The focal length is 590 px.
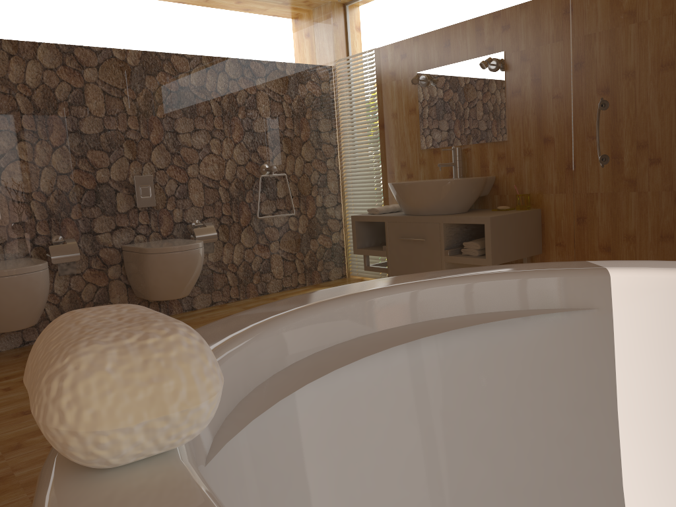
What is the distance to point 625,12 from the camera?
2.35 m

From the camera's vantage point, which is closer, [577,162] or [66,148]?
[577,162]

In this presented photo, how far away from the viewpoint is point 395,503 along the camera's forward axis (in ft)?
2.48

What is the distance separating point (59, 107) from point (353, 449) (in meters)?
3.30

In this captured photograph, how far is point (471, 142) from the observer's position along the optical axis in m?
3.75

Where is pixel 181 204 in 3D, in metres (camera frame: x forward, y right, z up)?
(3.89, -1.04, 0.33)

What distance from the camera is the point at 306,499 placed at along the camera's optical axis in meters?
0.65

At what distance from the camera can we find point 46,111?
3340 mm

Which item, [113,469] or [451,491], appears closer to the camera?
[113,469]

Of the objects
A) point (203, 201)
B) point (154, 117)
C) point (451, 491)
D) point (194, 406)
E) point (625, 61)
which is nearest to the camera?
point (194, 406)

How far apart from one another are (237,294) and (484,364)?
138 inches

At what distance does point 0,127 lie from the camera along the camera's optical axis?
3.20m

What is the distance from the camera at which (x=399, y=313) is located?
784mm

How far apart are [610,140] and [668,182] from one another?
302mm

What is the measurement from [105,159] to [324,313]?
3.24 metres

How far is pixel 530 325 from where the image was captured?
2.71 ft

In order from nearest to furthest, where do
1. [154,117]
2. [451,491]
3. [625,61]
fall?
[451,491] < [625,61] < [154,117]

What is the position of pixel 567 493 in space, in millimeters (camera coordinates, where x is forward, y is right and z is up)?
(824, 323, -338)

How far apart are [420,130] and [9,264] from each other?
2.66 m

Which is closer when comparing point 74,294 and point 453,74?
point 74,294

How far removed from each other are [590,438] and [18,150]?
335cm

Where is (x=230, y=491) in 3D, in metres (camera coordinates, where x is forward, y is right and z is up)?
(0.50, -0.09, -0.20)

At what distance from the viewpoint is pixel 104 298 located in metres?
3.61
